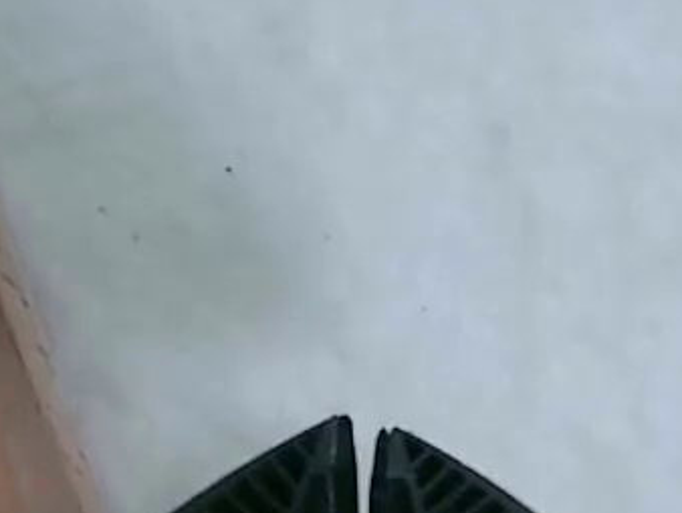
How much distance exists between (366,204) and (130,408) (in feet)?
0.18

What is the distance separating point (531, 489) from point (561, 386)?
0.82 inches

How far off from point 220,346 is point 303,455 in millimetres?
38

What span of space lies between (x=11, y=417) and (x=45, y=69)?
0.06m

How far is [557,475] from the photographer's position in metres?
0.15

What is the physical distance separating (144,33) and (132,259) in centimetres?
3.5

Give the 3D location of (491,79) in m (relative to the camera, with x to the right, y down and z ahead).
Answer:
(0.022, -0.025, 0.131)

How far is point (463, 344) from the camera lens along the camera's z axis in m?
0.15

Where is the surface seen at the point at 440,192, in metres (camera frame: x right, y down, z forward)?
(0.015, -0.010, 0.138)

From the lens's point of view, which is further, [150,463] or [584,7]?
[150,463]

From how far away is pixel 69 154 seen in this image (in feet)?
0.47

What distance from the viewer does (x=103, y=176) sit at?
14.3 cm

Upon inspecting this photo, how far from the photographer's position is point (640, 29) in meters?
0.13

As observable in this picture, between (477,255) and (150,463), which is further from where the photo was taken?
(150,463)

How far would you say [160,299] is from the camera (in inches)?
5.91

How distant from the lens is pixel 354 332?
0.487ft

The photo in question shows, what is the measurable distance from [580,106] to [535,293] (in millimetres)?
30

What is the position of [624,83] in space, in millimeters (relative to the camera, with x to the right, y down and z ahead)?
(41, -25, 129)

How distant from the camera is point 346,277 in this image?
0.476 ft

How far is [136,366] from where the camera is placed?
15.5cm
